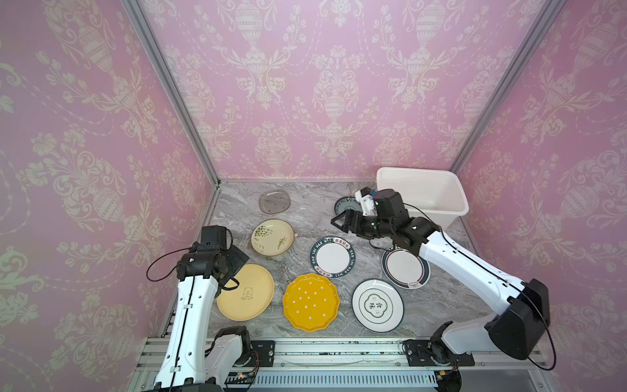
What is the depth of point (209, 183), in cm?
123.6
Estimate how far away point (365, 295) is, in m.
0.866
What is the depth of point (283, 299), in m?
0.843
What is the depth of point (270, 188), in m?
1.211
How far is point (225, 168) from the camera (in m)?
1.225
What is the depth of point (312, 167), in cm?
121.4
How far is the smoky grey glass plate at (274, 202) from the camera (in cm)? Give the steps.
Endpoints: (259, 202), (290, 202)
Real span ≈ 14.6 cm
Span in the image = 290 - 259 = 31 px
Focal length ≈ 240 px
Depth = focal length × real span / span in the image = 240 × 14.6 / 31 = 113.0 cm
